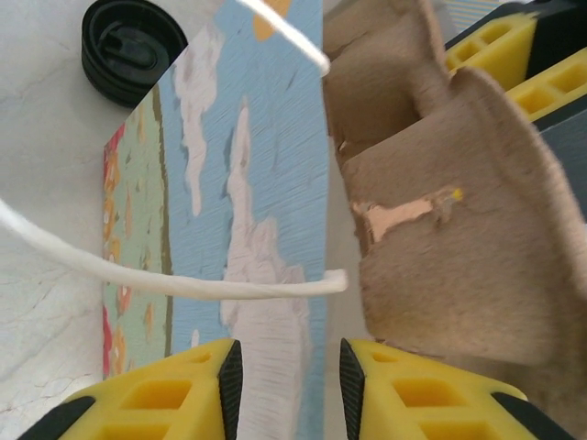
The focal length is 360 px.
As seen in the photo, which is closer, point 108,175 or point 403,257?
point 403,257

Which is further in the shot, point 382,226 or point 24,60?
point 24,60

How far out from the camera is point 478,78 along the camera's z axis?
0.093 m

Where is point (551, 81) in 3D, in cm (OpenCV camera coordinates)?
(8.4, -4.5, 11.3)

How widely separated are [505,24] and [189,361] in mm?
165

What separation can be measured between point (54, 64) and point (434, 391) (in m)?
0.395

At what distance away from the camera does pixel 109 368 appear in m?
0.280

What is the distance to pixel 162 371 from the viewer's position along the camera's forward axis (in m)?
0.071

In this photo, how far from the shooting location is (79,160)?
12.54 inches

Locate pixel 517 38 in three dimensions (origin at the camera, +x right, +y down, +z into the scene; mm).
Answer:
(87, -69, 136)

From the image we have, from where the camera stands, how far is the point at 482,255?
2.98 inches

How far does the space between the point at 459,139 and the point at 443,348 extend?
0.164 ft

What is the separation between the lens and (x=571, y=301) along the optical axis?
63 millimetres

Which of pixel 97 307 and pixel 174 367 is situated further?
pixel 97 307

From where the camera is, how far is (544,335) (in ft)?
0.219

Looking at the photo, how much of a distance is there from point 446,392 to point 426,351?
0.014 m

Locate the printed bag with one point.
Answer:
(275, 183)

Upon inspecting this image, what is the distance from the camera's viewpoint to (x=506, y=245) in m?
0.073
